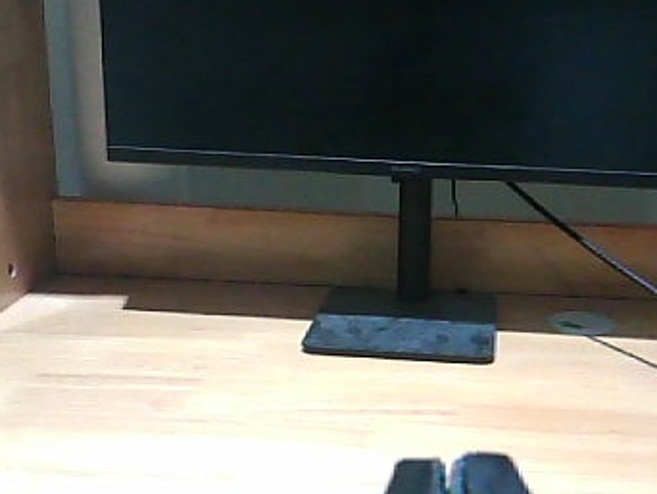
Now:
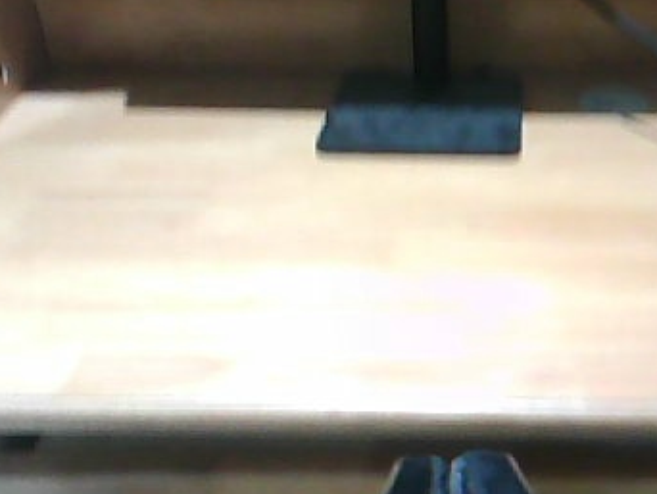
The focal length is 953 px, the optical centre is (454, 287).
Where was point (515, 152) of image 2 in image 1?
[489, 360]
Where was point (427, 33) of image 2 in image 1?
[411, 253]
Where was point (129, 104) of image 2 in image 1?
[129, 305]
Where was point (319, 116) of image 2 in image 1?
[307, 321]
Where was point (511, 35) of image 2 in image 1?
[488, 262]
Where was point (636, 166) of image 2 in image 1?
[602, 375]
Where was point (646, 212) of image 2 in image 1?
[611, 414]
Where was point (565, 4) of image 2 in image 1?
[537, 237]
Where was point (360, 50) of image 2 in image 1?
[347, 269]
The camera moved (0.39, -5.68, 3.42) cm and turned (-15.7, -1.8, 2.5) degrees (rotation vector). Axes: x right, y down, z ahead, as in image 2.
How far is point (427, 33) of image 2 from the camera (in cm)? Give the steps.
Match in image 1: (411, 253)
Lens distortion: small
With the camera's turn undone = (411, 253) rotated by (15.7, 1.8, -2.5) degrees = (432, -16)
Disparity in y = -16 − 33 = -49 px
Pixels from centre = -16 − 287 = -303 px
Depth = (focal length × move down − pixels from centre × move ahead) / disparity = (953 × (-5.68) − (-303) × 3.42) / (-49) = (-5413.04 − (-1036.26)) / (-49) = -4376.78 / (-49) = 89.3 cm
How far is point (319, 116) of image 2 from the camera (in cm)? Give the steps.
Match in image 1: (307, 321)
Lens distortion: small
With the camera's turn undone = (307, 321) rotated by (15.7, 1.8, -2.5) degrees = (330, 62)
Disparity in y = 62 − 116 = -54 px
Pixels from centre = 62 − 287 = -225 px
Depth = (focal length × move down − pixels from centre × move ahead) / disparity = (953 × (-5.68) − (-225) × 3.42) / (-54) = (-5413.04 − (-769.5)) / (-54) = -4643.54 / (-54) = 86.0 cm
